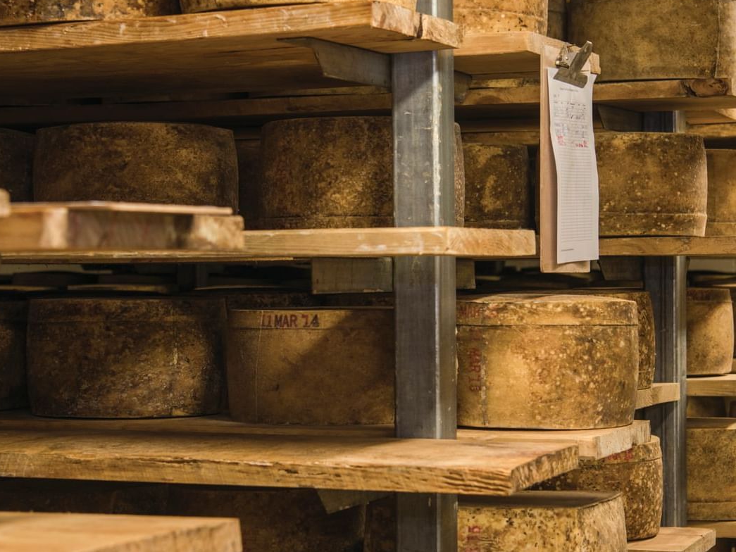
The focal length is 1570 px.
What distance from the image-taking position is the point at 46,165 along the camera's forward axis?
3.04 m

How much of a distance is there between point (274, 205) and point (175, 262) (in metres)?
0.76

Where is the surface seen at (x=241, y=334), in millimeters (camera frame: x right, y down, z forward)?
(-237, 109, 2937)

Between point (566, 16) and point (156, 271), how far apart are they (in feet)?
4.34

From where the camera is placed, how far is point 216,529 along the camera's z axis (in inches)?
63.7

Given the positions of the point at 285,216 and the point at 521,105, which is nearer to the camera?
the point at 285,216

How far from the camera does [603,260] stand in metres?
3.93

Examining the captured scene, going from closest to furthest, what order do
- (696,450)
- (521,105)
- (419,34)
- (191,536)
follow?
1. (191,536)
2. (419,34)
3. (521,105)
4. (696,450)

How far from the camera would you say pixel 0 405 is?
3233 millimetres

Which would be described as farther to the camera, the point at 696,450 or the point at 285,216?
the point at 696,450

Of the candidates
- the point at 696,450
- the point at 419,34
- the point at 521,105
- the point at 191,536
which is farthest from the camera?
the point at 696,450

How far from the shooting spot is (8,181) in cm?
314

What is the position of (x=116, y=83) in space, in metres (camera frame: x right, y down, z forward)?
(-0.51, -0.39, 3.17)

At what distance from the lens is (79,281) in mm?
4620

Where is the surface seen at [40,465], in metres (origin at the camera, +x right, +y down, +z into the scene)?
(-0.55, 0.32, 2.63)

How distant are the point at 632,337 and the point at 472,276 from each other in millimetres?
500

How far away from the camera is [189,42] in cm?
247

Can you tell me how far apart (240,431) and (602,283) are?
1.80 metres

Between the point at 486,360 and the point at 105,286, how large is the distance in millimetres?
1129

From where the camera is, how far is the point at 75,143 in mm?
2993

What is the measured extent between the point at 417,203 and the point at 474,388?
448mm

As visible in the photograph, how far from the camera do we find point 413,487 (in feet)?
7.70

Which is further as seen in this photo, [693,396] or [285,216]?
[693,396]
